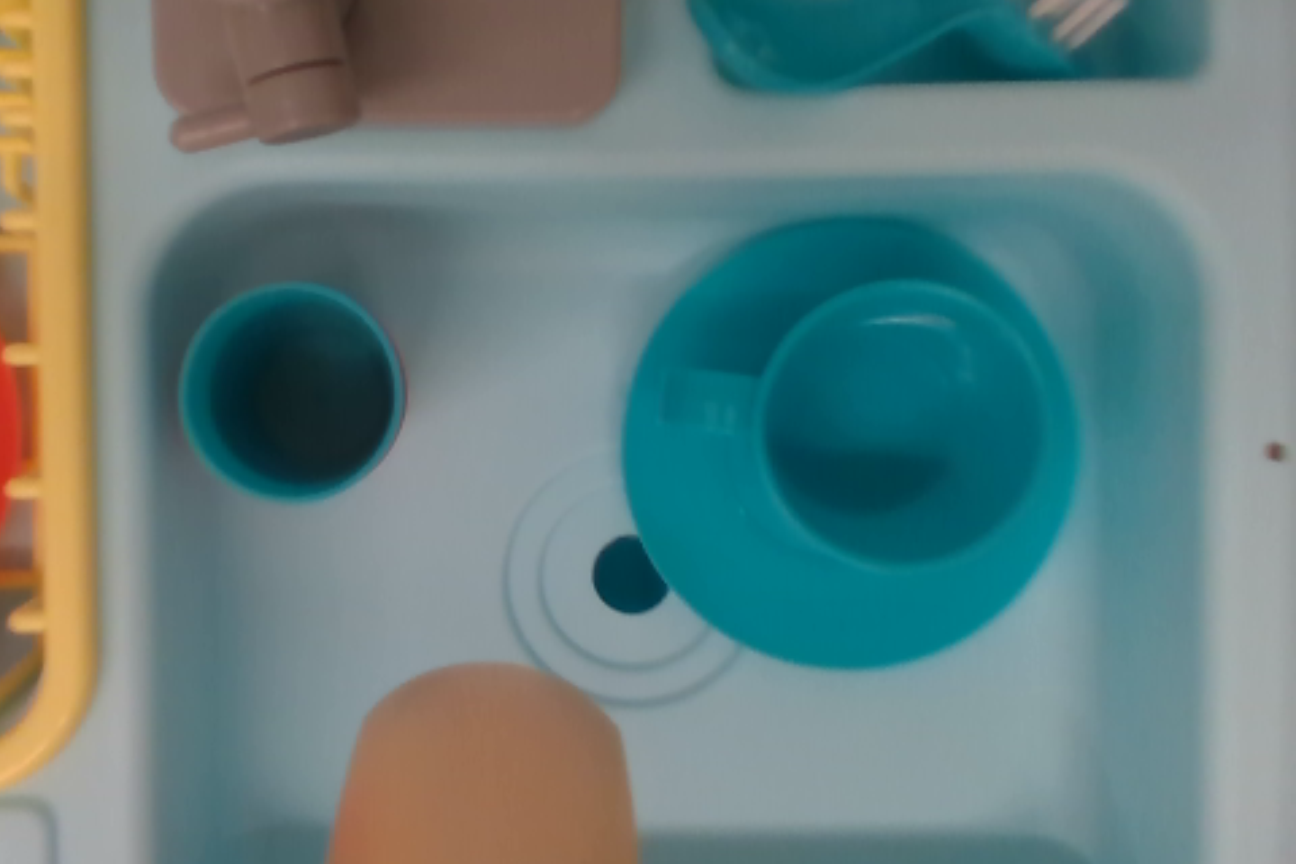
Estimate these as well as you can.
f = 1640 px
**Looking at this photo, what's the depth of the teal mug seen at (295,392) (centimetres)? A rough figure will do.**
36 cm.

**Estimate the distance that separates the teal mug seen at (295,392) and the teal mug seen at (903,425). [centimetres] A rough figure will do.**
Somewhere around 13 cm.

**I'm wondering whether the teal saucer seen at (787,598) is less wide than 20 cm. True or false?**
True.

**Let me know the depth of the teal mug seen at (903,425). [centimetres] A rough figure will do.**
37 cm.

